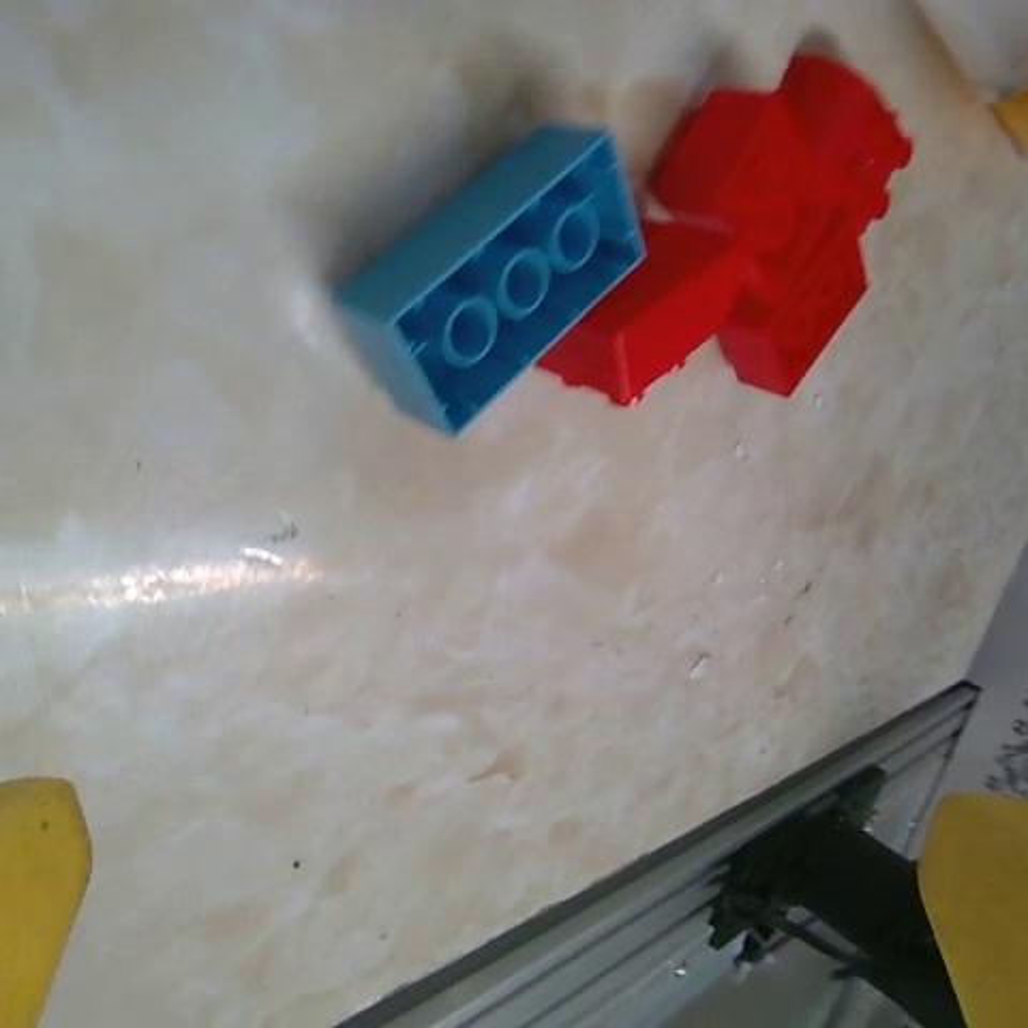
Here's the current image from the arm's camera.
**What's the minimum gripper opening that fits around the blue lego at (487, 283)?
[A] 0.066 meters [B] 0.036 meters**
[B]

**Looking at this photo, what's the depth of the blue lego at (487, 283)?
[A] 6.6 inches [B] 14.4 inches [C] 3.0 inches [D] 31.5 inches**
[A]

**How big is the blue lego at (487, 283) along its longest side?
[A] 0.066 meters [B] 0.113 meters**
[A]

